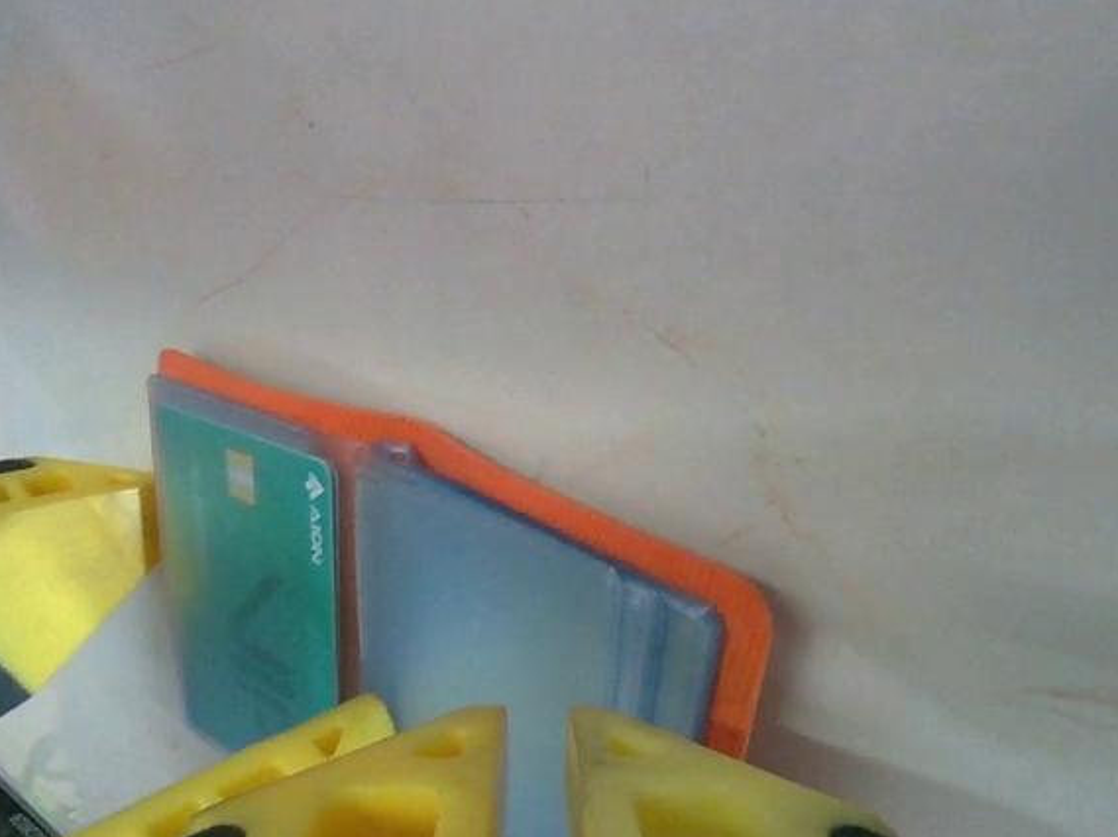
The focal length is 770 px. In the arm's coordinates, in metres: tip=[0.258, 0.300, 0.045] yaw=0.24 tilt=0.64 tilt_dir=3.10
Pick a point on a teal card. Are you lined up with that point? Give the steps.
Teal card: pixel (246, 494)
Spot straight below the gripper: (638, 652)
Error right in the image ~ -0.089 m
Error up in the image ~ 0.007 m
Image right, in the arm's axes = (cos(yaw), sin(yaw)) = (cos(0.24), sin(0.24)) = (0.971, 0.238)
Image up, in the arm's axes = (-sin(yaw), cos(yaw)) = (-0.238, 0.971)
Move = error right * image right + error up * image up = -0.089 * (0.971, 0.238) + 0.007 * (-0.238, 0.971) = (-0.088, -0.014) m
Target = tip + move = (0.258, 0.300) + (-0.088, -0.014) = (0.170, 0.286) m
Distance to move = sqrt((-0.088)**2 + (-0.014)**2) = 0.089 m
Lined up (within 0.02 m)? 0.089 >= 0.02, so no
